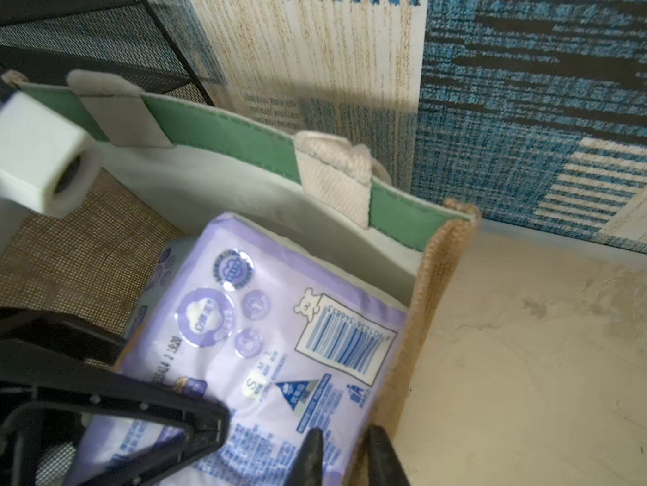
Operator: Which horizontal and vertical shift centers the end effector on the bag @ (192, 162)?
Robot: left 0.092 m, up 0.060 m
Operator: Is the arm lined up on the white printed pack @ (265, 334), give or take 0.02 m? (Y/N)
Robot: N
Operator: remaining gripper advance to the bag @ (192, 162)?
Robot: around 0.127 m
Operator: What distance along the pointing axis separates the jaws from the white printed pack @ (265, 334)?
Robot: around 0.048 m
